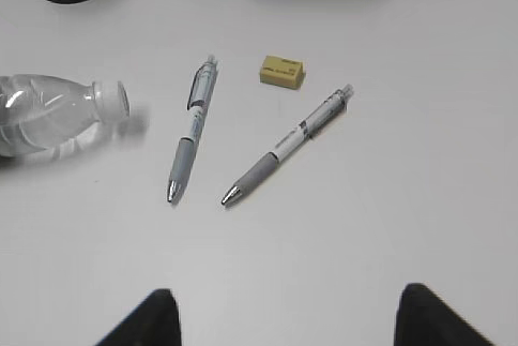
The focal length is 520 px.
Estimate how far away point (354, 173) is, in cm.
39.1
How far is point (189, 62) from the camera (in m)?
0.455
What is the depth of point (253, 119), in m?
0.421
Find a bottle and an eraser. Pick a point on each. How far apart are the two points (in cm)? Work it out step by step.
Bottle: at (17, 115), depth: about 37.5 cm
Eraser: at (282, 72), depth: about 43.1 cm
Difference across the image: about 19.2 cm
Depth difference = 43.1 - 37.5 = 5.6 cm
Straight-line distance = sqrt(difference across the image^2 + depth difference^2) = sqrt(19.2^2 + 5.6^2) = 20.0 cm
